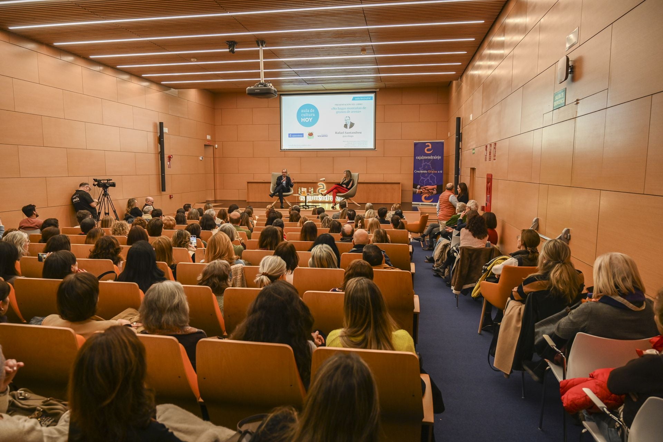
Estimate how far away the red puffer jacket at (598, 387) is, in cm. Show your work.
Edges: (568, 412), (623, 395)
Real size ≈ 28.9 cm
Size in pixels = √((623 − 568)² + (412 − 395)²) = 58 px
Focal length ≈ 410 px
Distance from the camera = focal length × real size ÷ size in pixels = 410 × 28.9 ÷ 58 = 204.3 cm
